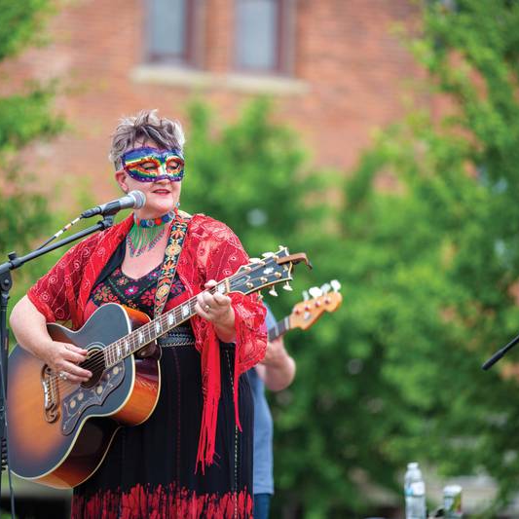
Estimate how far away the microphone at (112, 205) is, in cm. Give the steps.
Edge pixels: (79, 216), (145, 197)
Real size parallel to the image plane: about 26.7 cm
Size in the image = sqrt((145 - 79)^2 + (216 - 197)^2) = 69 px
Focal length: about 2220 px
Depth = focal length * real size / size in the image = 2220 * 26.7 / 69 = 859.0 cm
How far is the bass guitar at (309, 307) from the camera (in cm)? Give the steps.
Edge pixels: (268, 335), (341, 287)
Real size parallel to the image plane: about 41.9 cm
Size in the image = sqrt((341 - 268)^2 + (335 - 287)^2) = 87 px
Depth = focal length * real size / size in the image = 2220 * 41.9 / 87 = 1069.2 cm
